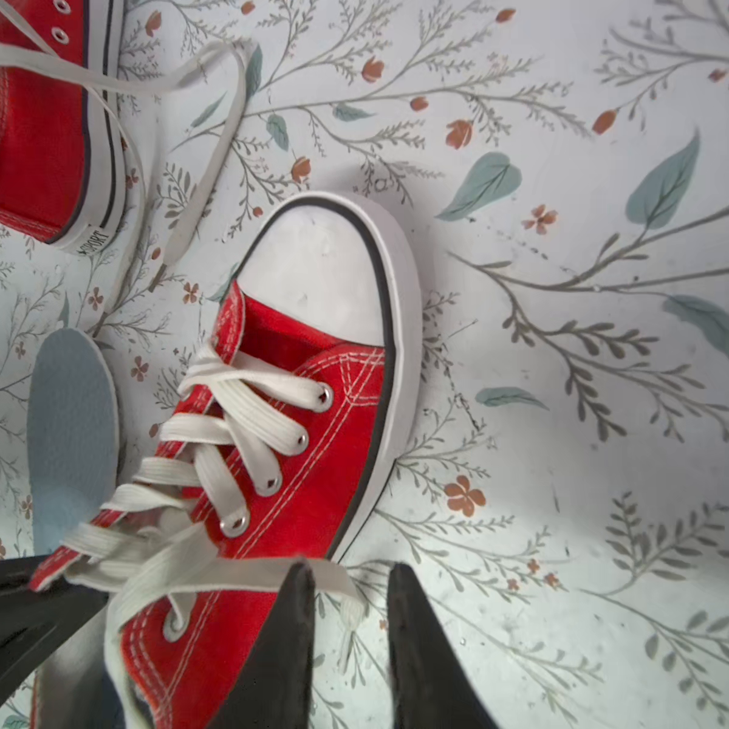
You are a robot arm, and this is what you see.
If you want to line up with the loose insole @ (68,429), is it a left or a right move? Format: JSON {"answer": "left"}
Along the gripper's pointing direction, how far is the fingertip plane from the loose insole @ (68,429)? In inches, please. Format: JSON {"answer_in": 5.6}
